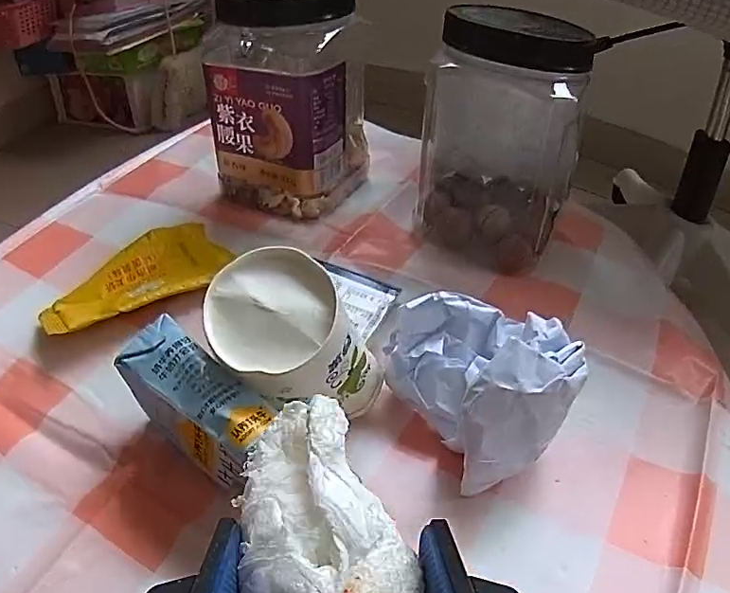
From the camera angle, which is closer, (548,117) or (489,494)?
(489,494)

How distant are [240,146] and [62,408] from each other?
21.8cm

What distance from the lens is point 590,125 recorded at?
113.5 centimetres

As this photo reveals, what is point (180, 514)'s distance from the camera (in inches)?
9.27

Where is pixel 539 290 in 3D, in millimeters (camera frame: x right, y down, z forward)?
(112, -6, 366)

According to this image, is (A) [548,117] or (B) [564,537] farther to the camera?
(A) [548,117]

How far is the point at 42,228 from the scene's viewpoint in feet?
1.38

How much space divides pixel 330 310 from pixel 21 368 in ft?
0.68

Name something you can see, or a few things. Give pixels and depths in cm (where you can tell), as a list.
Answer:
- checked tablecloth (668, 534): 23.1 cm
- tipped paper cup (285, 331): 21.8 cm
- blue milk carton (195, 406): 21.5 cm
- purple-labelled nut jar (285, 98): 35.7 cm
- clear jar (503, 141)
- yellow snack wrapper (138, 278): 35.4 cm

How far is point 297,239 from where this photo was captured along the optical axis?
400mm

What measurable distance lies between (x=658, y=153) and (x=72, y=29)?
123.6 centimetres

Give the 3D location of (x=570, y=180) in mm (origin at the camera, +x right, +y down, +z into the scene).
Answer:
(136, -80, 368)

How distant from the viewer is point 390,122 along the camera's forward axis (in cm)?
124.3

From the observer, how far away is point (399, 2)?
1164 millimetres

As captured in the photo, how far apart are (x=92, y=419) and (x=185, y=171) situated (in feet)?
0.88

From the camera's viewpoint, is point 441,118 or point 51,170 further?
point 51,170

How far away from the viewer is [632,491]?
25.1 centimetres

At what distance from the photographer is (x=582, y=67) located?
30.7 cm
